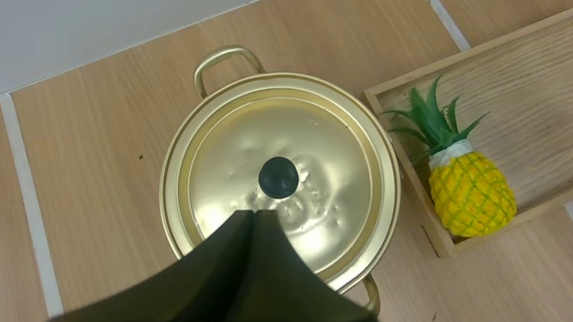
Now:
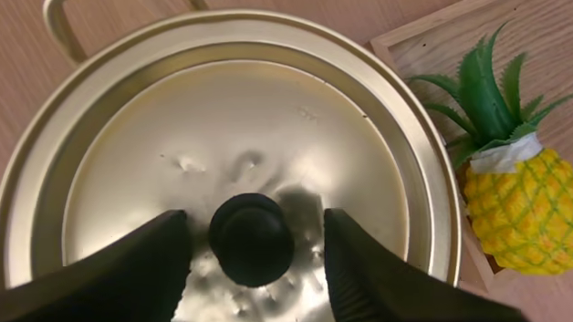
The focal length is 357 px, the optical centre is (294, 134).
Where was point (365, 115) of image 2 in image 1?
[347, 126]
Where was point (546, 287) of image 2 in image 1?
[511, 270]
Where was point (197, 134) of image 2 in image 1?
[256, 132]
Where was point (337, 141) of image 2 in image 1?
[329, 138]
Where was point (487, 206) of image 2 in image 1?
[437, 189]
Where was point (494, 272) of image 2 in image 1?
[454, 242]
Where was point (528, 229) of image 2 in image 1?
[459, 199]
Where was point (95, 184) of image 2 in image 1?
[206, 155]
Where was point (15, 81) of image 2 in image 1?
[163, 117]
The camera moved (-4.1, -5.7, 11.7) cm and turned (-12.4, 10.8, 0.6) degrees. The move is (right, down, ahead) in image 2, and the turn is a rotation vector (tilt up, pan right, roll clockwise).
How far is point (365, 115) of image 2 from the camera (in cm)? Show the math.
Match in image 1: (347, 126)
Lens distortion: small
Corrected for the turn = (347, 126) rotated by (12.4, -10.8, -0.6) degrees = (279, 47)
Shift in x = 279 - 365 = -86 px
Pixels from centre = 279 - 294 = -15 px
Depth = (focal length * move right - pixels from centre * move ahead) / shift = (357 * (-4.1) - (-15) * 11.7) / (-86) = (-1463.7 - (-175.5)) / (-86) = -1288.2 / (-86) = 15.0 cm
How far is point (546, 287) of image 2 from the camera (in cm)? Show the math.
Match in image 1: (511, 270)
Lens distortion: small
Corrected for the turn = (511, 270) rotated by (12.4, -10.8, -0.6) degrees = (420, 178)
Shift in x = 420 - 546 = -126 px
Pixels from centre = 420 - 294 = 126 px
Depth = (focal length * move right - pixels from centre * move ahead) / shift = (357 * (-4.1) - 126 * 11.7) / (-126) = (-1463.7 - 1474.2) / (-126) = -2937.9 / (-126) = 23.3 cm
